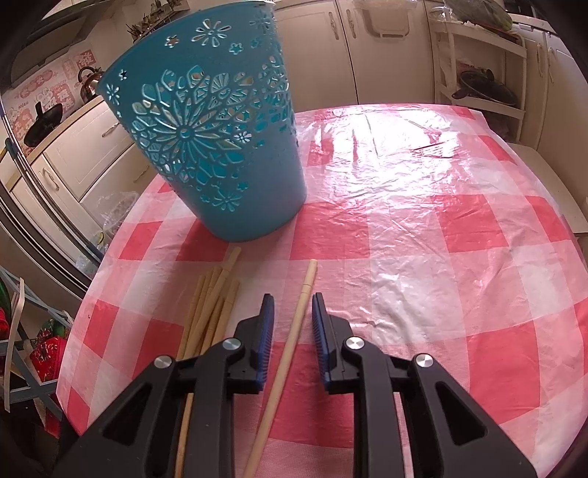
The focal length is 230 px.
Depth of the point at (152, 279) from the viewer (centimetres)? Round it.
Maybe 18 centimetres.
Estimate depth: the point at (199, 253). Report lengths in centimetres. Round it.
I'd estimate 18 centimetres.
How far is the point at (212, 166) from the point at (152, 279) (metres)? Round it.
I'd say 0.13 metres.
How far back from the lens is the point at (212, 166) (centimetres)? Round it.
The camera is 12 centimetres from the point at (212, 166).
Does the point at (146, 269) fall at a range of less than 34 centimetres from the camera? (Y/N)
Y
